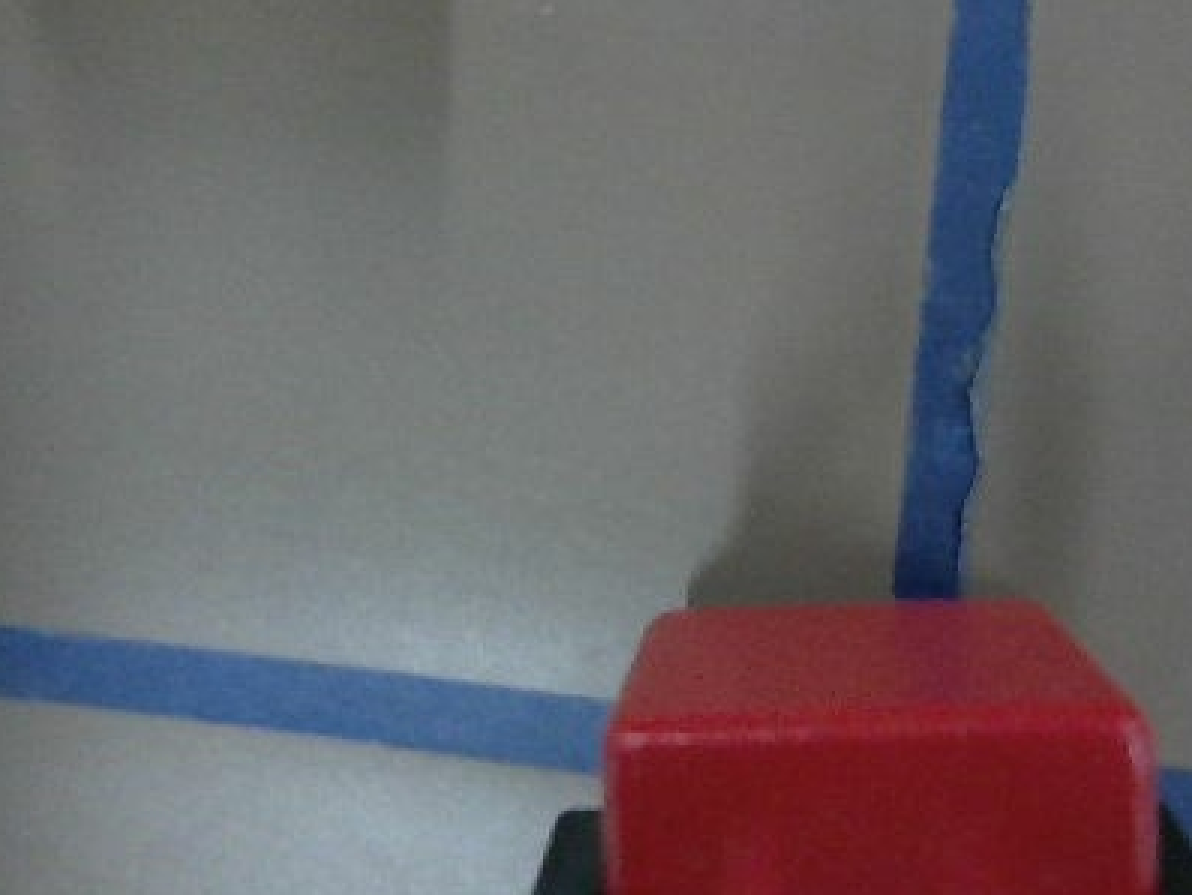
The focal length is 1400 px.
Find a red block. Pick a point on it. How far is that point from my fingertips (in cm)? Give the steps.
Where the fingertips would meet: at (859, 881), depth ≈ 16.0 cm
Red block: at (881, 812), depth ≈ 12.2 cm
Ahead = object depth - fingertip depth = 12.2 - 16.0 = -3.8 cm
Right of the fingertips ≈ -0.1 cm
Down from the fingertips ≈ -2.0 cm
Straight-line distance = sqrt(ahead^2 + right^2 + down^2) = sqrt((-3.8)^2 + (-0.1)^2 + (-2.0)^2) = 4.3 cm
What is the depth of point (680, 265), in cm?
17.5
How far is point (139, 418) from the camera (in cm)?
18.5
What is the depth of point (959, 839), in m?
0.12
